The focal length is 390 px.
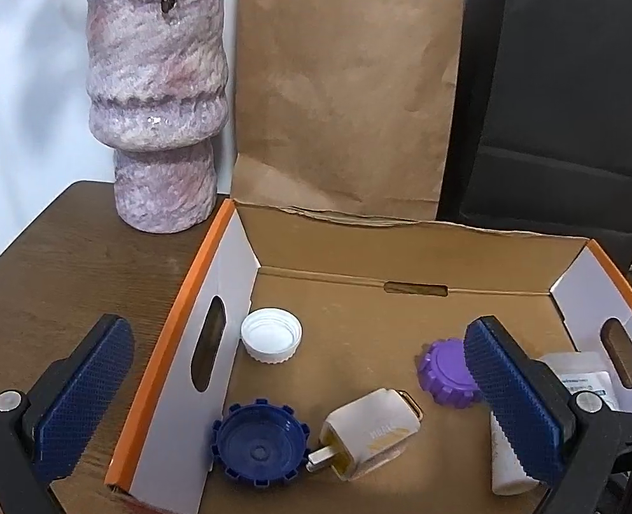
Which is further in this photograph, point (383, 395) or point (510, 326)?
point (510, 326)

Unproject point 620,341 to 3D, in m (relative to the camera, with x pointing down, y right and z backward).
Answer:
(0.077, 0.241, -0.238)

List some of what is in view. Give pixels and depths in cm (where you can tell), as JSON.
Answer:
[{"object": "gold ring", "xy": [411, 403]}, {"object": "small white cap", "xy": [270, 335], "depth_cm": 26.1}, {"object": "dark blue bumpy lid", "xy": [259, 452], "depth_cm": 20.1}, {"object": "brown wooden counter", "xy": [59, 258], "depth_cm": 30.8}]

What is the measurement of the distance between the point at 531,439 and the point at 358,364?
0.201 m

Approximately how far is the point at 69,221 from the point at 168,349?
0.269 m

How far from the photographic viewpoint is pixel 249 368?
0.254 m

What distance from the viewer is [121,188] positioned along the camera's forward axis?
338 millimetres

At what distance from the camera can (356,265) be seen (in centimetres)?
32.4

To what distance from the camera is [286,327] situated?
267mm

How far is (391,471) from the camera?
20.3 cm

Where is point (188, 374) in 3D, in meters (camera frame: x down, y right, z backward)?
(0.063, -0.065, -0.191)

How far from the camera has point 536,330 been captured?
30.3 centimetres

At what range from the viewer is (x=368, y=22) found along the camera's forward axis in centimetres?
28.1

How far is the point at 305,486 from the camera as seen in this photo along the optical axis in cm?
19.2

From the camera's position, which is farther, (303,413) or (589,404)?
(303,413)

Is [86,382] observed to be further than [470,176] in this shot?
No

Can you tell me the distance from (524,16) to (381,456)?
31.4 centimetres

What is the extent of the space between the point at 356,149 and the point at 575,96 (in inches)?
8.08
